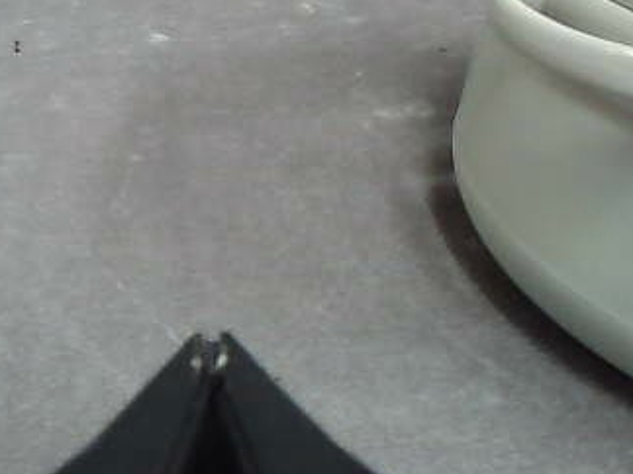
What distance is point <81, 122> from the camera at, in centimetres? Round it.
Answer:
It's roughly 39 centimetres from the lens.
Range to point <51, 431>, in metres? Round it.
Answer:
Approximately 0.25 metres.
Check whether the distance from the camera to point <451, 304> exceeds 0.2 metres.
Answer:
Yep.
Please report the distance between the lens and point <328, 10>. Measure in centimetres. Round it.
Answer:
The depth is 53 centimetres.
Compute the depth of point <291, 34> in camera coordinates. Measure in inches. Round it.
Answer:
The depth is 20 inches.
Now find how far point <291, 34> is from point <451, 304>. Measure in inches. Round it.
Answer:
It comes to 9 inches.
